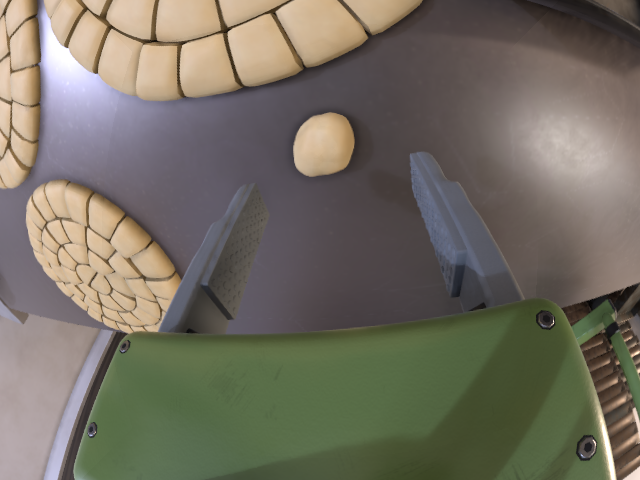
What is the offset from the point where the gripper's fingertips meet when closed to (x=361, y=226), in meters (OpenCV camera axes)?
(0.030, 0.019, 0.107)

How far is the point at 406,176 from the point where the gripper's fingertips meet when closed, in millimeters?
97

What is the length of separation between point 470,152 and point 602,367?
1.660 meters

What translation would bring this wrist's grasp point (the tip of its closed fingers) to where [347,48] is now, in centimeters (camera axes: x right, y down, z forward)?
(0.9, -8.9, 0.1)

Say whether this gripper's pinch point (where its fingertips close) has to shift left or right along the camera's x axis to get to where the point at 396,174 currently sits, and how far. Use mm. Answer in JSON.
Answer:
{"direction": "right", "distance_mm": 54}

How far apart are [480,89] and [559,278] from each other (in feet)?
0.972

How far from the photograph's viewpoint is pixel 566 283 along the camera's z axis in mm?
288

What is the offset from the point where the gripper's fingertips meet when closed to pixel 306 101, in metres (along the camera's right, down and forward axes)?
(-0.017, -0.068, 0.038)

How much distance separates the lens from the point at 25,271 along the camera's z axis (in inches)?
14.88

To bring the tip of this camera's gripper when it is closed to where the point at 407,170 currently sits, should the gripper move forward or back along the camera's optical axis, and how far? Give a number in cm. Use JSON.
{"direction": "forward", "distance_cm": 6.8}

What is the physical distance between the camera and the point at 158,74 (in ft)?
0.479

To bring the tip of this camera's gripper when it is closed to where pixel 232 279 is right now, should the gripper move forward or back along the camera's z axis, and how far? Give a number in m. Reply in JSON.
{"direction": "back", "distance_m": 0.039}

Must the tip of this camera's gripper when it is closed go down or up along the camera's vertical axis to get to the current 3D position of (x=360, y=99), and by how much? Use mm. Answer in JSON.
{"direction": "up", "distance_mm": 68}

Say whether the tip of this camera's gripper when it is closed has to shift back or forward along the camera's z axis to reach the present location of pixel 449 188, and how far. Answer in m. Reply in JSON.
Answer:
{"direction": "back", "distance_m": 0.049}

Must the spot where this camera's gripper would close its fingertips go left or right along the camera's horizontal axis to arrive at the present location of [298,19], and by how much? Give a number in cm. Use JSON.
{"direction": "left", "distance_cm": 2.0}

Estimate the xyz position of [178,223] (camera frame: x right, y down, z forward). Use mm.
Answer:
(-145, -17, 260)

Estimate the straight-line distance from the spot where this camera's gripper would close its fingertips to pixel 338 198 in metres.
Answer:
0.090

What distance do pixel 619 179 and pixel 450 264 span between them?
1.074 ft

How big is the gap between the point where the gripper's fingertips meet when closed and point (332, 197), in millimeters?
89

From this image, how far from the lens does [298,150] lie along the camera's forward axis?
0.185 metres
